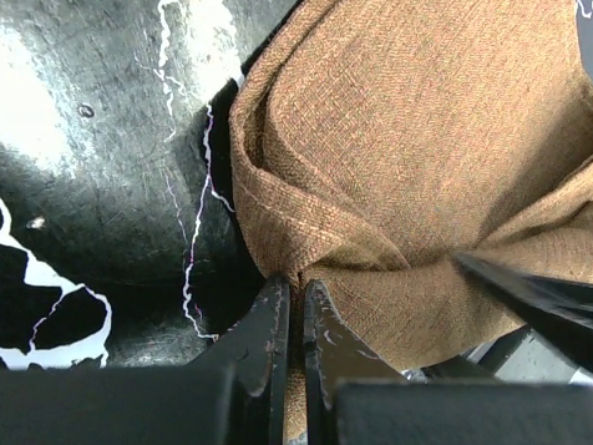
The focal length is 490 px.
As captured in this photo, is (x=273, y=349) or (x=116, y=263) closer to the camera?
(x=273, y=349)

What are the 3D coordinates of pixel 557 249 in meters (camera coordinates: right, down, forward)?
(0.123, 0.013, 0.225)

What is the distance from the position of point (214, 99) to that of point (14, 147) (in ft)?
0.156

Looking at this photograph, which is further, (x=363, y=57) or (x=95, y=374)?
(x=363, y=57)

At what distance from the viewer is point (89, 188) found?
10.8 cm

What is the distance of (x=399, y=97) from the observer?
16.9cm

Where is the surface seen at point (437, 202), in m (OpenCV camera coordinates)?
(0.059, -0.008, 0.203)

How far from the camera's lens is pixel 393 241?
0.610ft

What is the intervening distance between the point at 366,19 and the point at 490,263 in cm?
11.1

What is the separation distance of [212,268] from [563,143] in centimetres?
22.2

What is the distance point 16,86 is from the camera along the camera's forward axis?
9.4cm

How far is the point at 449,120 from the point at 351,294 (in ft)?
0.282

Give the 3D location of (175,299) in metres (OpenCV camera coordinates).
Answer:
(-0.033, 0.021, 0.131)

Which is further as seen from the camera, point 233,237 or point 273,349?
point 233,237

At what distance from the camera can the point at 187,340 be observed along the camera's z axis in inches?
5.42

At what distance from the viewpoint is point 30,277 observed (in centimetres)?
10.5

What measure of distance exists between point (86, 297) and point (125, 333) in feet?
0.050

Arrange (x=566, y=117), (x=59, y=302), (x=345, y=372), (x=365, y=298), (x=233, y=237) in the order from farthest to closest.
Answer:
(x=566, y=117) → (x=365, y=298) → (x=233, y=237) → (x=59, y=302) → (x=345, y=372)

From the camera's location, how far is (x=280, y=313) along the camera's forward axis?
0.367 ft

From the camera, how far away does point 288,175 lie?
137 mm

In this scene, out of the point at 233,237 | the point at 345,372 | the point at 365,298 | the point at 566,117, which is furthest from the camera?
the point at 566,117

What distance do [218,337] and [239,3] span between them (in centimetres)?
8.2

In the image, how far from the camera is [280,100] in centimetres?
13.5
